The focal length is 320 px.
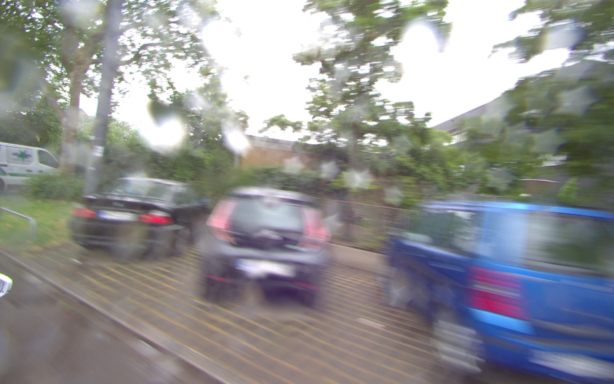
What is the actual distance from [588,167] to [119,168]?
18056 mm

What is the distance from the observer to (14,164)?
37.9 feet

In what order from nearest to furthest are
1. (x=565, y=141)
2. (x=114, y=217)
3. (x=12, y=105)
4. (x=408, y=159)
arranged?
(x=114, y=217) → (x=565, y=141) → (x=408, y=159) → (x=12, y=105)

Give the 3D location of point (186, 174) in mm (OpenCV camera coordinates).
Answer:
(-5205, -1087, 13464)

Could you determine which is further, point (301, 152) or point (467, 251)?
point (301, 152)

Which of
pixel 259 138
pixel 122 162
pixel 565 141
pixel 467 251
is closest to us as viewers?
pixel 467 251

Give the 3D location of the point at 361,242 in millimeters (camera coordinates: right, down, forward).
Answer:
(1851, 1393, 10960)

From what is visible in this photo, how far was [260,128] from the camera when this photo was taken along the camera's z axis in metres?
18.9

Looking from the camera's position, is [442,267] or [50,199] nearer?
[442,267]

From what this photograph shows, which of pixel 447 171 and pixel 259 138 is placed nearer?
pixel 447 171

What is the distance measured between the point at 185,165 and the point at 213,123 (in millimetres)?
5745

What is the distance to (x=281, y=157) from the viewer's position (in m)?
20.2

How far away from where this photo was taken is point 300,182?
10.2m

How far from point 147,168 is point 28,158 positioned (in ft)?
14.2

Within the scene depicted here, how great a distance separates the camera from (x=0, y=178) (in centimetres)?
1104

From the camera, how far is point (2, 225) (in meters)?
6.49

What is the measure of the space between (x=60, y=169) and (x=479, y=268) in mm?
13534

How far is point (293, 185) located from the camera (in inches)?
411

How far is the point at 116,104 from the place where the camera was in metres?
16.9

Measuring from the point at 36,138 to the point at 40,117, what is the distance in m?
1.82

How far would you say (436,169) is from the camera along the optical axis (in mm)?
17589

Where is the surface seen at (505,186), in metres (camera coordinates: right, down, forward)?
(10.11, -0.72, 16.22)

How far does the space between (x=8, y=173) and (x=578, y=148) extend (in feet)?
57.8
